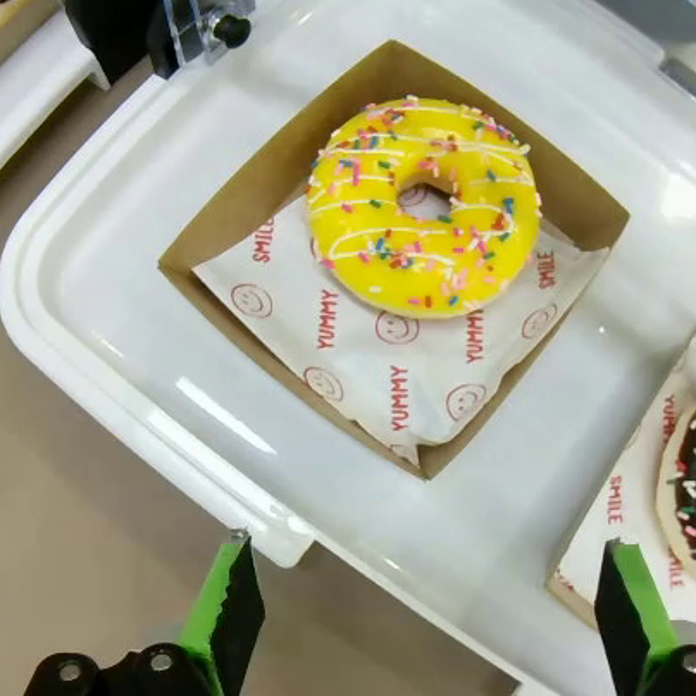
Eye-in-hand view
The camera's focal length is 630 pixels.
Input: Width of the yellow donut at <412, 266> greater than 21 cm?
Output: No
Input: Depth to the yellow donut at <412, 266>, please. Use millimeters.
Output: 226
